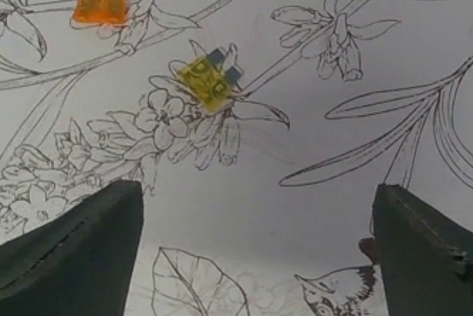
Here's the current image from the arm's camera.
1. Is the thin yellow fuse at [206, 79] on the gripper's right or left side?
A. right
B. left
B. left
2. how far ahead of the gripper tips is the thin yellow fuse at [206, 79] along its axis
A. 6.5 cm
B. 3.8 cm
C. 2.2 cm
A. 6.5 cm
